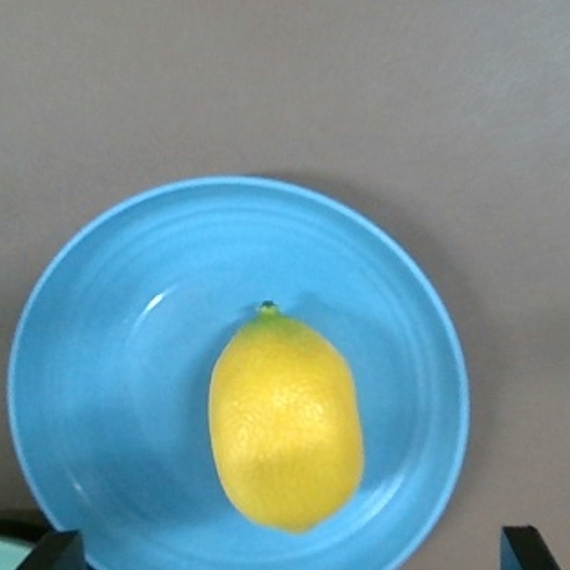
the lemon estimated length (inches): 4
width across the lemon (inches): 2
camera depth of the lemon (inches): 10
